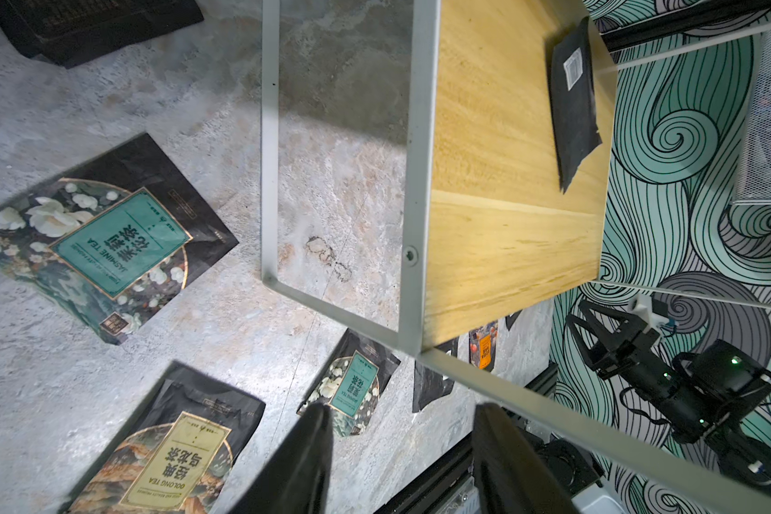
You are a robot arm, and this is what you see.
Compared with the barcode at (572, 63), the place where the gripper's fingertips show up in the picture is lower.
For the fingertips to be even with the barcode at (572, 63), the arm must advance 161 mm.
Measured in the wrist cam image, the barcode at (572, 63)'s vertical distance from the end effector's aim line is 96 mm up.
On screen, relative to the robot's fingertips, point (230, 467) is lower.
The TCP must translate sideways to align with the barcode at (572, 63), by 108 mm right.
